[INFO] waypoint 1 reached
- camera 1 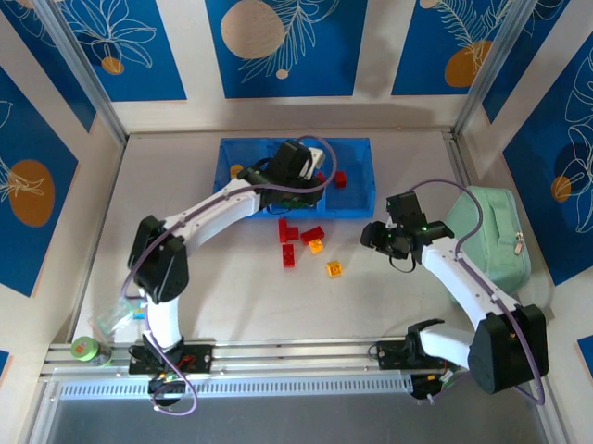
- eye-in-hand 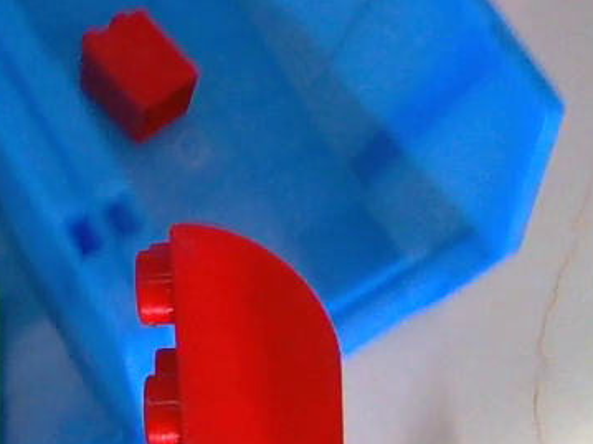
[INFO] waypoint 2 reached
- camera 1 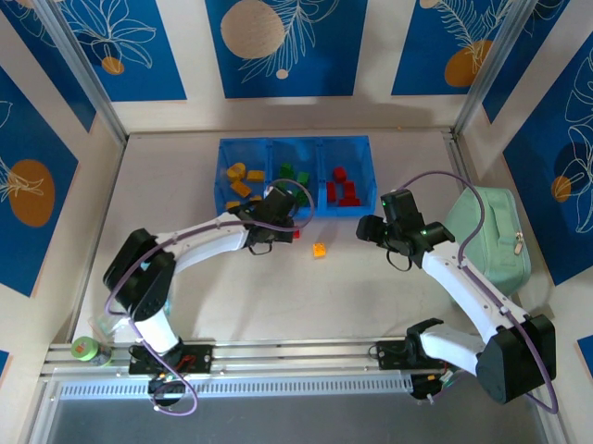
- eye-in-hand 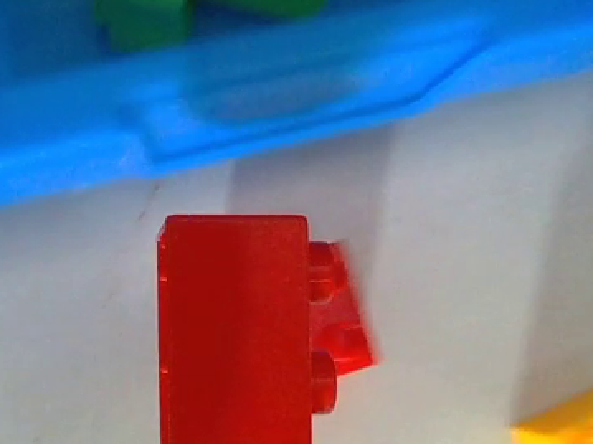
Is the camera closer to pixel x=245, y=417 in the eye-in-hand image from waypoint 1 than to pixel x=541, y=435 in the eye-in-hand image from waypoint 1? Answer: Yes.
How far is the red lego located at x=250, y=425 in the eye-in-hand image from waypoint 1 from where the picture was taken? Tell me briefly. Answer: Looks like 0.075 m.
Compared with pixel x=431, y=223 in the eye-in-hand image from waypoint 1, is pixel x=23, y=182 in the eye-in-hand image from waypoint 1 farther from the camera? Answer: No.
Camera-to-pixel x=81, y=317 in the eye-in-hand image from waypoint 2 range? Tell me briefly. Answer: Roughly 0.162 m from the viewpoint.
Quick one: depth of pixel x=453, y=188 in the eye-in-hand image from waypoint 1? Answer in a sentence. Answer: It's 0.267 m away.
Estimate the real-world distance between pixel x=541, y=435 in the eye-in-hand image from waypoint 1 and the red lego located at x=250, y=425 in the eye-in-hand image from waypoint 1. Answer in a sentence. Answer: It comes to 0.270 m.
